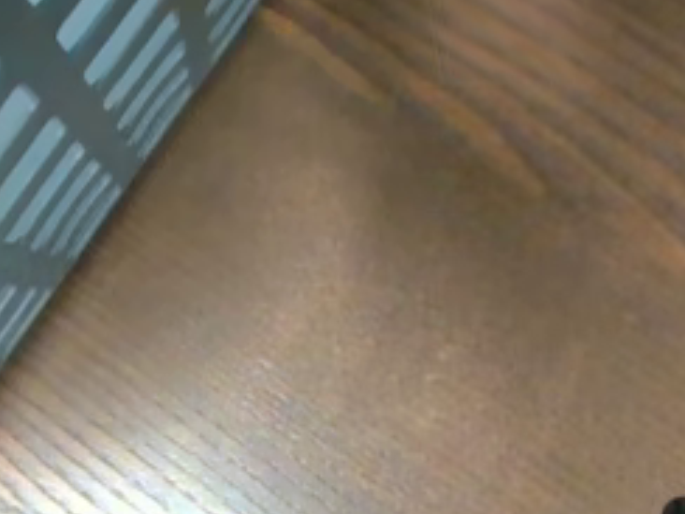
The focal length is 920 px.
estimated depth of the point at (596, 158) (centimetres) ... 31.7
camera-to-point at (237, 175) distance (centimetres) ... 31.3
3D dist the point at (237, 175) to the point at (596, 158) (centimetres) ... 12.2
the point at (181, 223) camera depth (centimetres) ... 31.1
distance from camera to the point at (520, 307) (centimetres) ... 31.1
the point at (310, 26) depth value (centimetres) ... 32.1
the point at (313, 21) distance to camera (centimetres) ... 32.1
